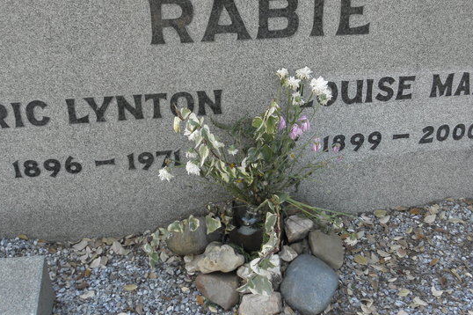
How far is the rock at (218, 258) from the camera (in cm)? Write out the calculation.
Endpoints: (184, 259), (244, 257)
Real size ≈ 17.2 cm
Apparent size = sqrt((244 - 184)^2 + (259 - 257)^2) = 60 px
Focal length ≈ 530 px
Distance from the camera = focal length * real size / apparent size = 530 * 17.2 / 60 = 151.9 cm
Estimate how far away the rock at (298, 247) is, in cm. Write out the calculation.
Endpoints: (290, 246), (308, 243)
Real size ≈ 5.4 cm
Apparent size = sqrt((308 - 290)^2 + (246 - 243)^2) = 18 px
Distance from the camera = focal length * real size / apparent size = 530 * 5.4 / 18 = 159.0 cm
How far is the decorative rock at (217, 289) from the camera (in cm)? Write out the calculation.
Endpoints: (195, 285), (238, 285)
Real size ≈ 12.0 cm
Apparent size = 238 - 195 = 43 px
Distance from the camera = focal length * real size / apparent size = 530 * 12.0 / 43 = 147.9 cm
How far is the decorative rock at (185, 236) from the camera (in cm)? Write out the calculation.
Endpoints: (167, 247), (206, 225)
Real size ≈ 13.3 cm
Apparent size = sqrt((206 - 167)^2 + (247 - 225)^2) = 45 px
Distance from the camera = focal length * real size / apparent size = 530 * 13.3 / 45 = 156.6 cm
